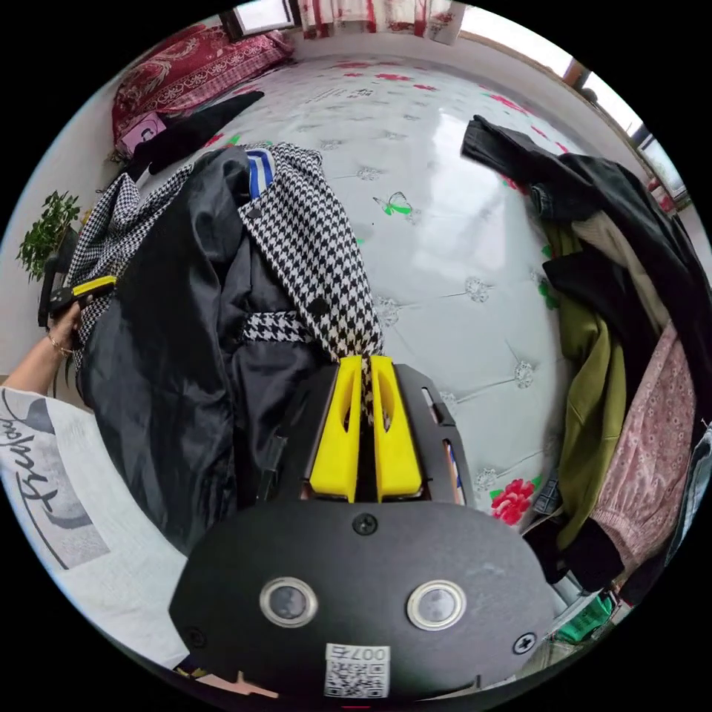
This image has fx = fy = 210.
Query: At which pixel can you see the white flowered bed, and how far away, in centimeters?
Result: x=445, y=222, 22.0 centimeters
